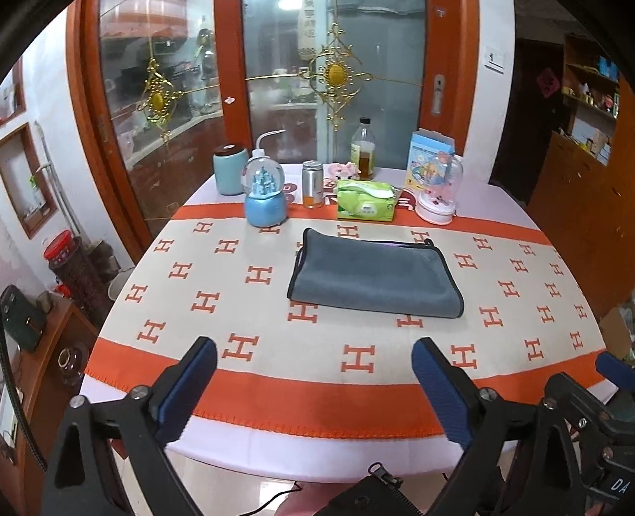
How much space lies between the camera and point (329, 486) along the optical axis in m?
0.219

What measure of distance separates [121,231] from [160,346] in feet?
3.791

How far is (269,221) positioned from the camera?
55.5 cm

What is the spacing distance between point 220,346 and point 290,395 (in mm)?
132

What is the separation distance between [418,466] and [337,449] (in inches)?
4.32

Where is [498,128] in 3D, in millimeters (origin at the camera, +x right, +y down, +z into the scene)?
(696, -506, 691)

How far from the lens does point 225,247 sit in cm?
51.9

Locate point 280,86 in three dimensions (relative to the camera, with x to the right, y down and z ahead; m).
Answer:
(-0.121, -0.590, 0.717)

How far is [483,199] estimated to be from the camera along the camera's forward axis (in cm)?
73.0

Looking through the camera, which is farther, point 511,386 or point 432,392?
point 511,386

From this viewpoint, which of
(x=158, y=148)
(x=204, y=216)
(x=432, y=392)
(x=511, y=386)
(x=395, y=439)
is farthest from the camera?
(x=158, y=148)

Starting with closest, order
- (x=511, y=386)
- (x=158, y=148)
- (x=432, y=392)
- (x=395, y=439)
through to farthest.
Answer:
(x=432, y=392) < (x=395, y=439) < (x=511, y=386) < (x=158, y=148)

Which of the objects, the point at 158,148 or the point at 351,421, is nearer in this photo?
the point at 351,421

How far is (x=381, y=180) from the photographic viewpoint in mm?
769

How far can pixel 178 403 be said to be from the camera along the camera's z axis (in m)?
0.069

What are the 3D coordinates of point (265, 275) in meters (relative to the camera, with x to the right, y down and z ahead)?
(-0.096, 0.033, 0.459)

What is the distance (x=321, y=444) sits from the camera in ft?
0.811

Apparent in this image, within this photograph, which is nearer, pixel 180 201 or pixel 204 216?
pixel 204 216

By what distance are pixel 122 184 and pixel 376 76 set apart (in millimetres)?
1232

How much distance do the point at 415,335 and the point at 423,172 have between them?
1.725 feet

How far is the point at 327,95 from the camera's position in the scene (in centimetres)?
72.6

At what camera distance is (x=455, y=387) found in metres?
0.073

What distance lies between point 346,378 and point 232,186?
586 mm
